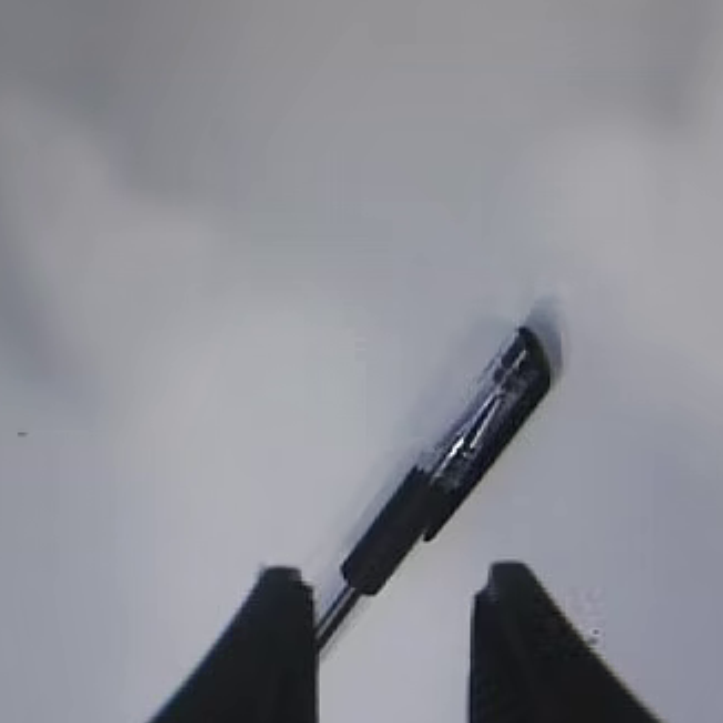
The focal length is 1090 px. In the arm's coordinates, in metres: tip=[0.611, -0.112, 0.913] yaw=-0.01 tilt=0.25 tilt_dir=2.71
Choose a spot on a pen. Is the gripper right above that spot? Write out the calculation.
Pen: at (438, 480)
Where the gripper would land: (500, 320)
Offset right in the picture: about -0.011 m
Offset up in the picture: about -0.032 m
Picture right, in the arm's axes = (cos(yaw), sin(yaw)) = (cos(-0.01), sin(-0.01)) = (1.000, -0.010)
Picture up, in the arm's axes = (-sin(yaw), cos(yaw)) = (0.010, 1.000)
Move = offset right * picture right + offset up * picture up = -0.011 * (1.000, -0.010) + (-0.032) * (0.010, 1.000) = (-0.011, -0.032) m
Target = tip + move = (0.611, -0.112) + (-0.011, -0.032) = (0.600, -0.144) m
Length of the move = sqrt((-0.011)^2 + (-0.032)^2) = 0.034 m
Lined up (within 0.02 m)? 0.034 >= 0.02, so no
